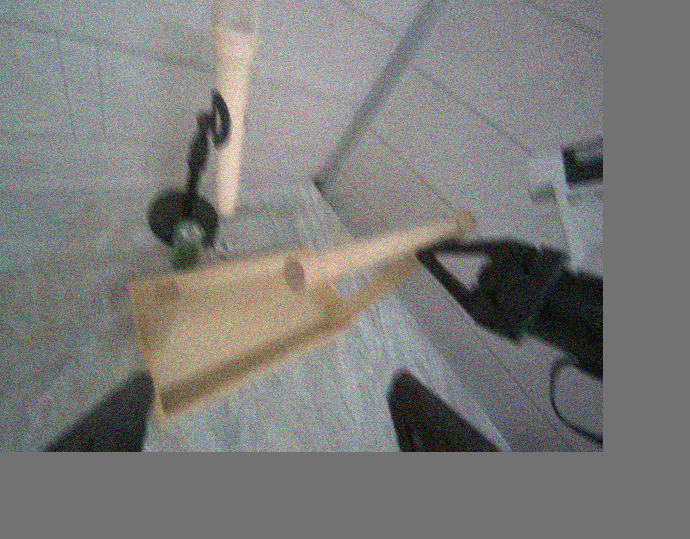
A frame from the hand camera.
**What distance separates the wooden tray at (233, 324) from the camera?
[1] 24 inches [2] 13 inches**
[2]

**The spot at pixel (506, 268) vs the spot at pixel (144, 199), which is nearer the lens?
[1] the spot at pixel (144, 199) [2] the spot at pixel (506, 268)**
[2]

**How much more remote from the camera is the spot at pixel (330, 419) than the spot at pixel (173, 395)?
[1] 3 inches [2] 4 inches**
[1]

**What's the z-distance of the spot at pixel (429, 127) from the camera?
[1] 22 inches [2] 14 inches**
[1]

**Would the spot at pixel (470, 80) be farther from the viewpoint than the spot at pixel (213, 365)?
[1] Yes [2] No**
[1]

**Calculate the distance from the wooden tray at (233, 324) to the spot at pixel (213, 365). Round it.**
2 inches

